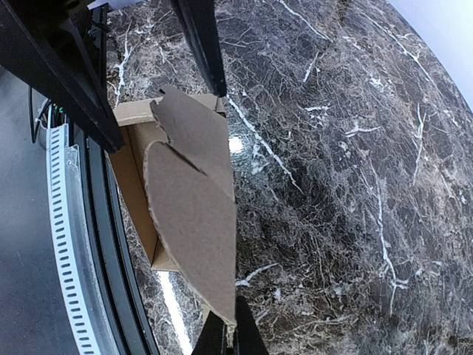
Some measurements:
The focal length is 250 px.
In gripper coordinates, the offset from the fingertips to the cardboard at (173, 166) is 0.7 inches to the left, 2.3 inches up and 0.2 inches forward.
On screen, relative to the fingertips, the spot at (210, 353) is lower.
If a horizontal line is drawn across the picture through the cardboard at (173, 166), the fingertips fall below it.
